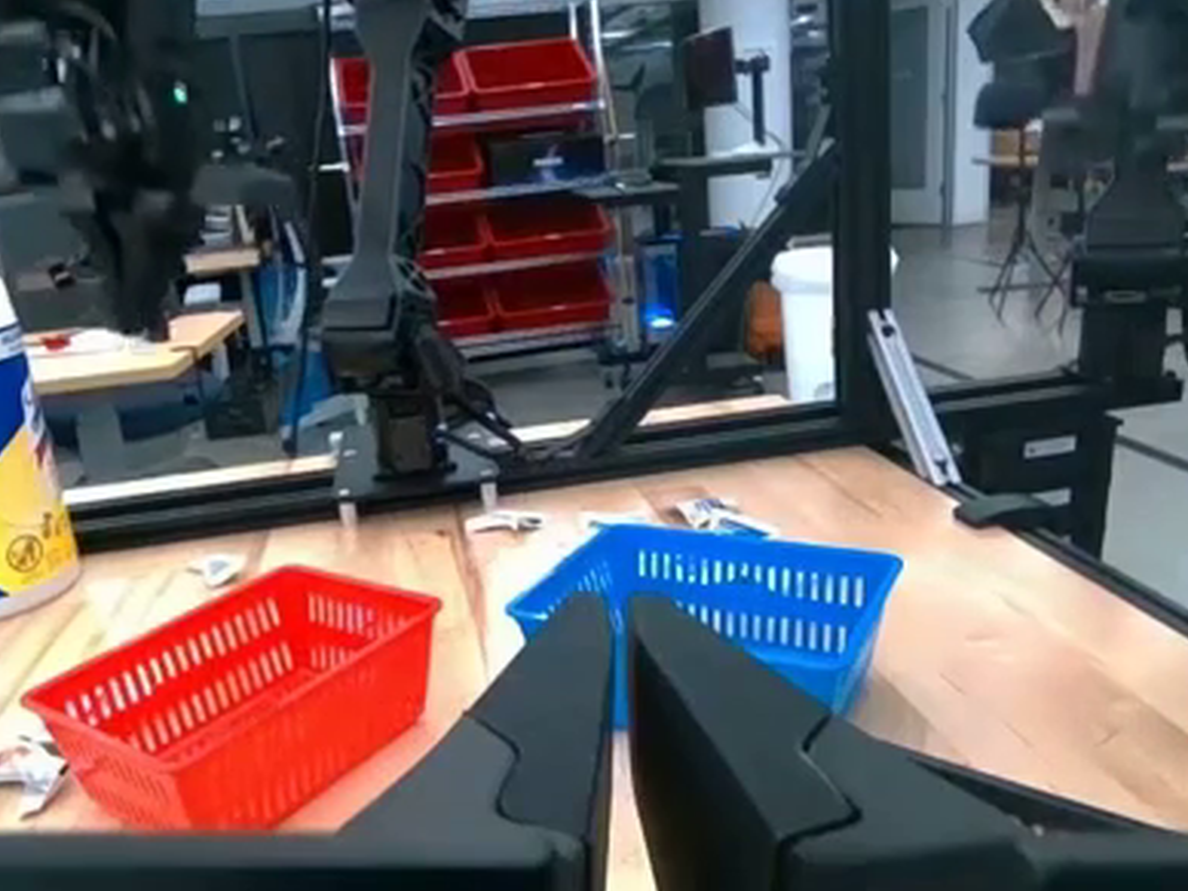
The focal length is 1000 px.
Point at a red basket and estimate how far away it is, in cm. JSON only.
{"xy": [179, 702], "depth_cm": 46.3}
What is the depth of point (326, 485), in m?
0.80
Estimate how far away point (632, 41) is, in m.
3.56
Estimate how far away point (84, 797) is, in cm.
43.6
